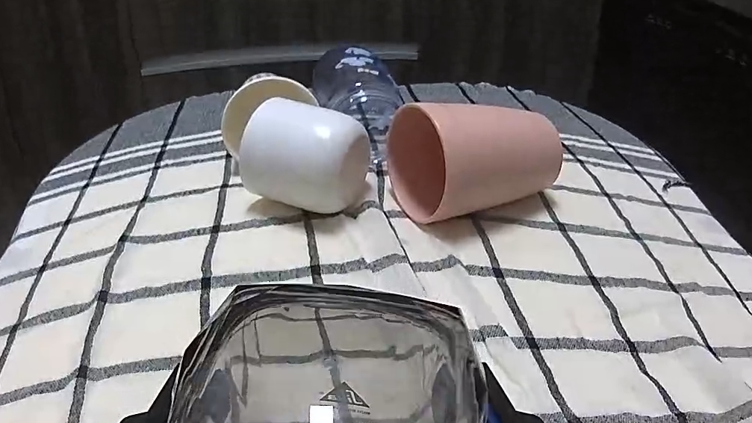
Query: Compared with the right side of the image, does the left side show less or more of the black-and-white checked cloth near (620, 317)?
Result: less
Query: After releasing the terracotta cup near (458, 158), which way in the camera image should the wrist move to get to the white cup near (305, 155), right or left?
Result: left
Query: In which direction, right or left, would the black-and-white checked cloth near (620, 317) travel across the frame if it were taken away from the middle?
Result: right
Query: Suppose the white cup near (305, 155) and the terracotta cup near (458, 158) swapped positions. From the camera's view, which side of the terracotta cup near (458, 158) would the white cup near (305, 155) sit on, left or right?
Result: right
